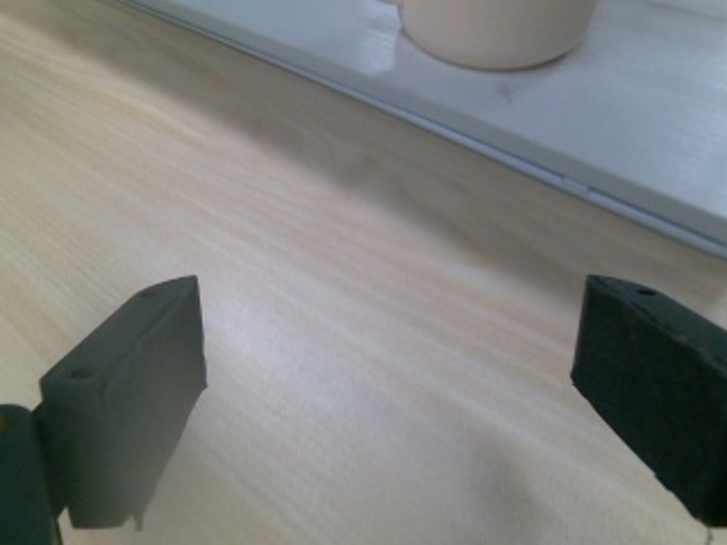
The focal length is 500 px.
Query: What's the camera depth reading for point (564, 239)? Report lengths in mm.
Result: Around 176 millimetres.
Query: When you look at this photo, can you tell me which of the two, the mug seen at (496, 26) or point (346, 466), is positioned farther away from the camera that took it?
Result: The mug seen at (496, 26).
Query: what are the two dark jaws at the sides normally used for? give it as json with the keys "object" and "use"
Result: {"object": "gripper jaws", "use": "grasping and holding objects"}
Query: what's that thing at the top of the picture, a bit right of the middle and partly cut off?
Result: it looks like the bottom part of a cream or beige mug.
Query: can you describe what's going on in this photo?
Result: a gripper with two dark jaws is held open over a light wood-grain surface, with nothing between the jaws. behind it there's a raised white board or ledge with a pale, rounded object on it, cut off by the top edge of the photo.
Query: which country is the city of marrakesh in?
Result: morocco
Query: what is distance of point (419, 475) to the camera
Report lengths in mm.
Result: Around 130 millimetres.
